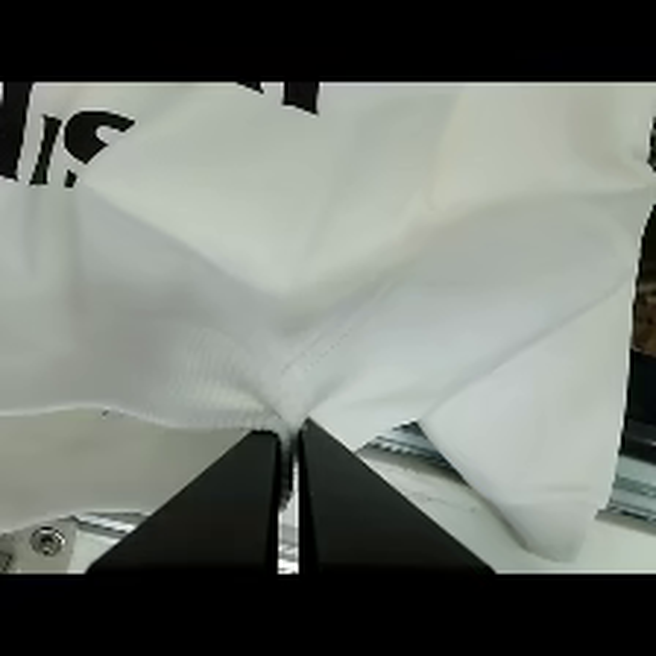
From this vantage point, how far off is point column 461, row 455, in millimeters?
Somewhere near 412 millimeters.
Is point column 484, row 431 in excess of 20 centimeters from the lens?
yes
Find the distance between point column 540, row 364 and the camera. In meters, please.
It's 0.391 meters away.
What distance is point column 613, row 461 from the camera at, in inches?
Around 16.2 inches.
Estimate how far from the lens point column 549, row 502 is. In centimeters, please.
About 42.1 centimeters from the camera.
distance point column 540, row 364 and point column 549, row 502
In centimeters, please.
Close to 9.3 centimeters.
